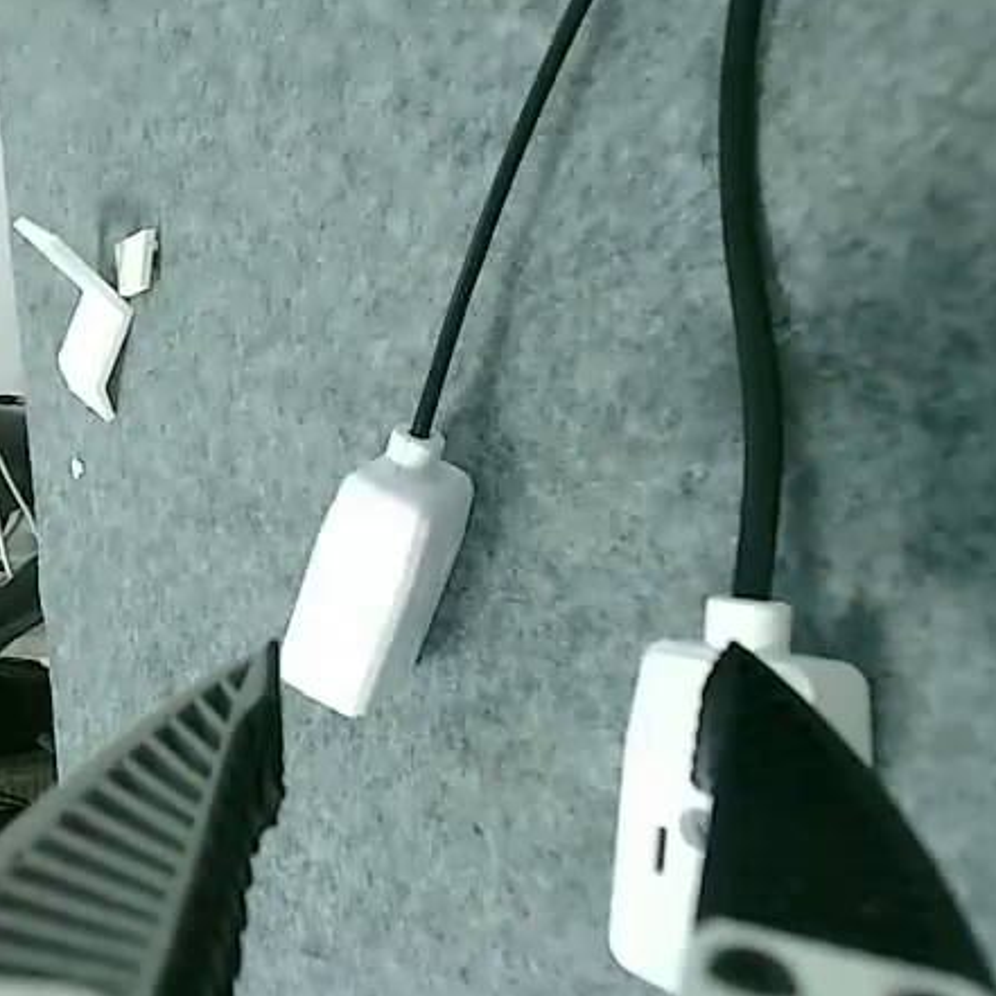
Along its longest axis, how long is the white plug at (x=389, y=536)? Answer in a sentence.
Measured end to end, the white plug at (x=389, y=536) is approximately 5.8 cm.
Give me the width of the white plug at (x=389, y=536), please. Answer in a sentence.
The span of the white plug at (x=389, y=536) from edge to edge is 2.8 cm.
From where this photo was taken, how far away is the white plug at (x=389, y=536)? Answer in a sentence.
As far as I can tell, the white plug at (x=389, y=536) is 19.6 cm from the camera.
